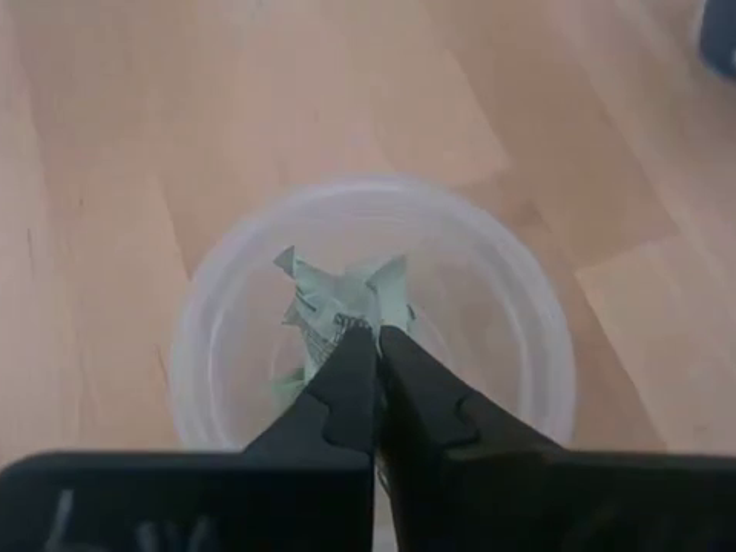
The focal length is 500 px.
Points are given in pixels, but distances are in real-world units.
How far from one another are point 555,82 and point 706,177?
0.236ft

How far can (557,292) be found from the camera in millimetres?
197

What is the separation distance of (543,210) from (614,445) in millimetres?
90

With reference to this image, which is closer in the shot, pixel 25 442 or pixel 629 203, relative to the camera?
pixel 25 442

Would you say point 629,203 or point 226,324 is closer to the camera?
point 226,324

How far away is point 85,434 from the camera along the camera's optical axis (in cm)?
17.0

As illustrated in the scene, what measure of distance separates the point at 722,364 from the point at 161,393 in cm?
20.4

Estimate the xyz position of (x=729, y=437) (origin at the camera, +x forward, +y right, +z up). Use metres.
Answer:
(0.184, 0.124, -0.056)

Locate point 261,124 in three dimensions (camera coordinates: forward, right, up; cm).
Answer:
(21.2, -4.7, 6.6)

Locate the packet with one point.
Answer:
[344,301]

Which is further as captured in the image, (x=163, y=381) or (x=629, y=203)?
(x=629, y=203)

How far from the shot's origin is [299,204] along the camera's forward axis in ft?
0.48

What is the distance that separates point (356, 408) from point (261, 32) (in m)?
0.21

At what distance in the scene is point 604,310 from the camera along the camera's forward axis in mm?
196

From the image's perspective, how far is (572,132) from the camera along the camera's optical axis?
21.9cm

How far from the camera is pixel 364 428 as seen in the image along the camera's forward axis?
62 millimetres

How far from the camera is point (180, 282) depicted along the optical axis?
0.19m

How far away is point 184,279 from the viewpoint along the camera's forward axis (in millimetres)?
190
